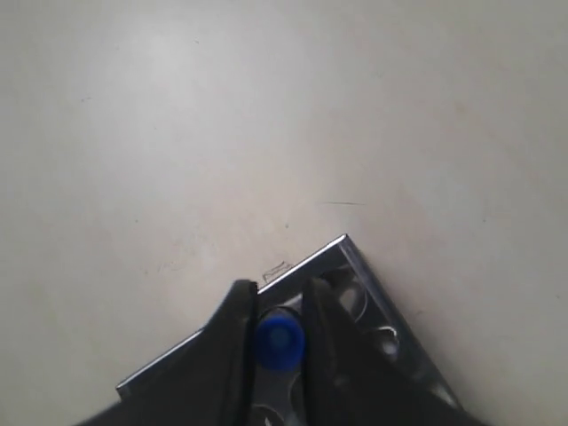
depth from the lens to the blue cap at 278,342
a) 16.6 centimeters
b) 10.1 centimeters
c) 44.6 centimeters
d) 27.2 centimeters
b) 10.1 centimeters
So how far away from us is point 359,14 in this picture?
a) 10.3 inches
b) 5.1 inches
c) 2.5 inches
a) 10.3 inches
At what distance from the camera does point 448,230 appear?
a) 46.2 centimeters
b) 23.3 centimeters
b) 23.3 centimeters
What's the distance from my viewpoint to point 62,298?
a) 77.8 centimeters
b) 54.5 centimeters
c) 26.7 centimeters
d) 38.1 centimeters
c) 26.7 centimeters
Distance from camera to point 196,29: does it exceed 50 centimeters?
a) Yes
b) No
b) No
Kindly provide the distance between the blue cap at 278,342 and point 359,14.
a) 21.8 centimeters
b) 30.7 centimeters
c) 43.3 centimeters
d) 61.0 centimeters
a) 21.8 centimeters
